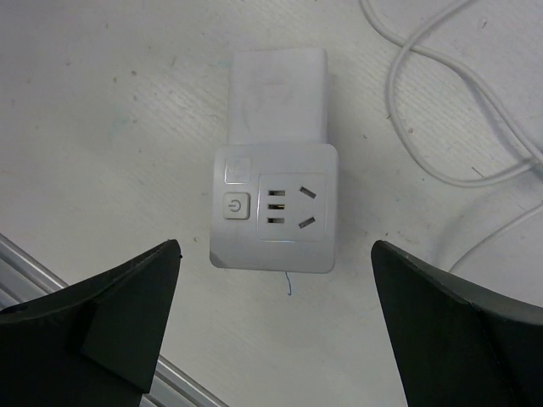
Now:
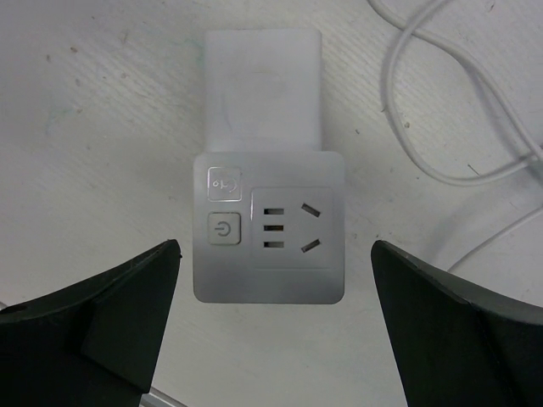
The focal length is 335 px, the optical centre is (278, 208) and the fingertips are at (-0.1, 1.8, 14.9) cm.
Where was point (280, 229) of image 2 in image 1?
[281, 208]
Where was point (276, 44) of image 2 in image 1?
[287, 61]
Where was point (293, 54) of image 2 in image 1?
[301, 68]
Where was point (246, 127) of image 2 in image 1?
[261, 128]
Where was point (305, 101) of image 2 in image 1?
[310, 106]
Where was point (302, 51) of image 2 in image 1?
[308, 66]
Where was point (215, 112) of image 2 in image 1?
[236, 116]
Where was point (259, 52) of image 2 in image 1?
[273, 68]
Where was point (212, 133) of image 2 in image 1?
[233, 133]
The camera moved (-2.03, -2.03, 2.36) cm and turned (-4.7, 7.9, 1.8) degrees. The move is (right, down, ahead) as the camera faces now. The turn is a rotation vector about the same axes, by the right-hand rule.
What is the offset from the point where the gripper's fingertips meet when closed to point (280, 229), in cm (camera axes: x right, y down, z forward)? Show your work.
In image 1: (281, 208)
Lens distortion: small
Corrected for the turn = (281, 208) rotated by (4.7, -7.9, -1.8) degrees = (234, 181)
Shift in y = 181 - 229 = -48 px
Pixels from centre = 181 - 208 = -27 px
Depth = (focal length · move down - pixels from centre · move ahead) / shift = (335 · (-2.03) - (-27) · 2.36) / (-48) = (-680.05 - (-63.72)) / (-48) = -616.33 / (-48) = 12.8 cm
Right of the camera = (x - centre x) · depth / focal length = (280 - 278) · 12.8 / 335 = 0.1 cm
Down from the camera = (y - centre y) · depth / focal length = (229 - 208) · 12.8 / 335 = 0.8 cm
From the fingertips = (right, down, depth) - fingertips = (0.1, 0.8, 12.8) - (-0.1, 1.8, 14.9) = (0.2, -1.0, -2.1) cm
Would closing now pinch that exact spot? no
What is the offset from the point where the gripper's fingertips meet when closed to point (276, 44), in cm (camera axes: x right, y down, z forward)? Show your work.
In image 1: (287, 61)
Lens distortion: small
Corrected for the turn = (287, 61) rotated by (4.7, -7.9, -1.8) degrees = (235, 26)
Shift in x = 235 - 276 = -41 px
Pixels from centre = 235 - 278 = -43 px
Depth = (focal length · move right - pixels from centre · move ahead) / shift = (335 · (-2.03) - (-43) · 2.36) / (-41) = (-680.05 - (-101.48)) / (-41) = -578.57 / (-41) = 14.1 cm
Right of the camera = (x - centre x) · depth / focal length = (276 - 278) · 14.1 / 335 = -0.1 cm
Down from the camera = (y - centre y) · depth / focal length = (44 - 208) · 14.1 / 335 = -6.9 cm
From the fingertips = (right, down, depth) - fingertips = (-0.1, -6.9, 14.1) - (-0.1, 1.8, 14.9) = (0.0, -8.7, -0.8) cm
Would closing now pinch that exact spot? no
